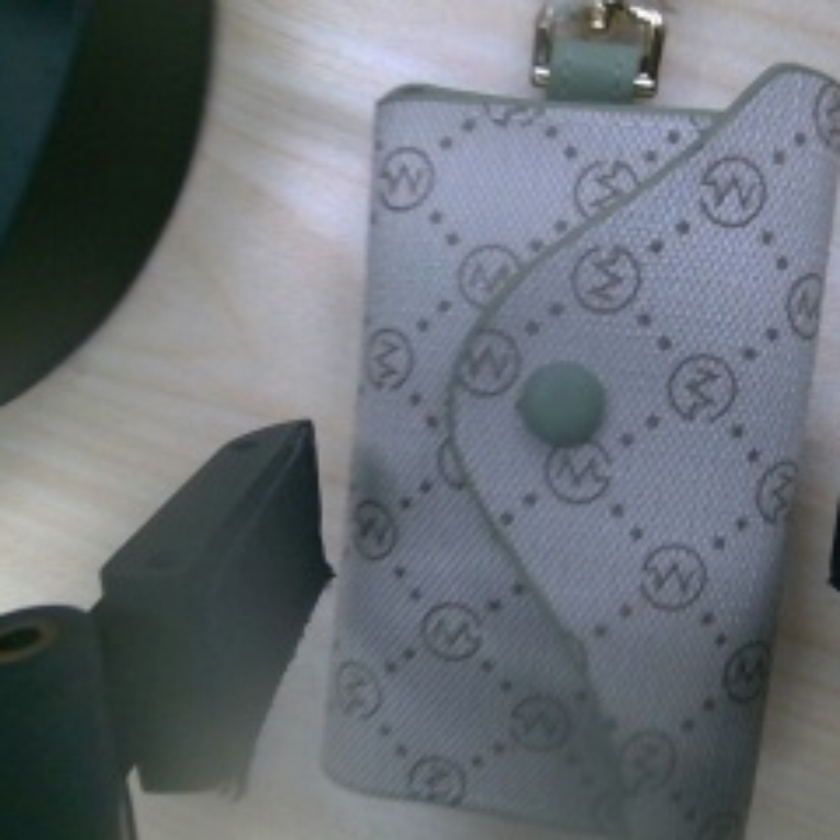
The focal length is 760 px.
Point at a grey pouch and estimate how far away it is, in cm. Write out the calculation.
Location: (593, 435)
Edge pixels: (359, 422), (792, 458)
Size in the image = √((792 - 359)² + (458 - 422)²) = 434 px
Physical size ≈ 5.8 cm
Distance = focal length × physical size / size in the image = 760 × 5.8 / 434 = 10.2 cm
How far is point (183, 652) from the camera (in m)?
0.066
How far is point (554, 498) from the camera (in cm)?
9.5
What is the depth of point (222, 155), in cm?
12.3
